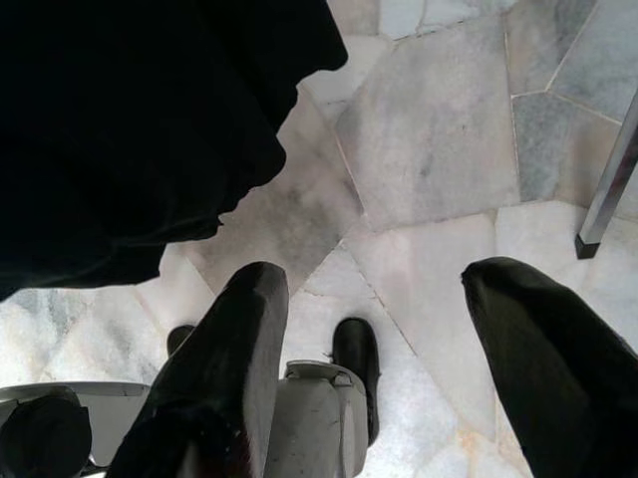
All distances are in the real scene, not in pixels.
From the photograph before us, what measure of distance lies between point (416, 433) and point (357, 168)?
1.421ft

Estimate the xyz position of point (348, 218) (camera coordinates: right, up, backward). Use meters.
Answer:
(0.047, 0.028, -0.657)

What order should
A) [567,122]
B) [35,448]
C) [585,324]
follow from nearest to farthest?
[585,324] → [35,448] → [567,122]

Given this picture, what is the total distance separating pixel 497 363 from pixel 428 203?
576 mm

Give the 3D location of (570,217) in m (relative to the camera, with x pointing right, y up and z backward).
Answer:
(0.382, 0.027, -0.604)

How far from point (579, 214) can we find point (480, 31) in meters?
0.33

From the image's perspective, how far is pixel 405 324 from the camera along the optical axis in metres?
0.63

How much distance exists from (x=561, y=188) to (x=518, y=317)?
63.4cm

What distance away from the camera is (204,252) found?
2.267 ft

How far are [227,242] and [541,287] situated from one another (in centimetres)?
64.3

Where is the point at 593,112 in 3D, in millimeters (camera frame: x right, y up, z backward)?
(417, 188, -605)

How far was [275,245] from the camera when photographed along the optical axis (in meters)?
0.67

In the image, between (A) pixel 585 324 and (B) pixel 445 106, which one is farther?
(B) pixel 445 106

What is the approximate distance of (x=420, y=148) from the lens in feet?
2.12

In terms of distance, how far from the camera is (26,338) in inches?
29.59

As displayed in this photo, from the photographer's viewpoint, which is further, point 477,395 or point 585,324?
point 477,395

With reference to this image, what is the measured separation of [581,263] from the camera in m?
0.60

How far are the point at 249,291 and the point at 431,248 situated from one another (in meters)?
0.59

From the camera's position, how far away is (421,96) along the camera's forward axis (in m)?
0.65

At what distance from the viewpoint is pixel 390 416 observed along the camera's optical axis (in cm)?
63.2

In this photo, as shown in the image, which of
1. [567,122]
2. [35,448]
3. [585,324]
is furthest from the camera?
[567,122]

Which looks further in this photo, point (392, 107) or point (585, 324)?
point (392, 107)

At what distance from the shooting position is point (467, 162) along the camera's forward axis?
63.3 cm
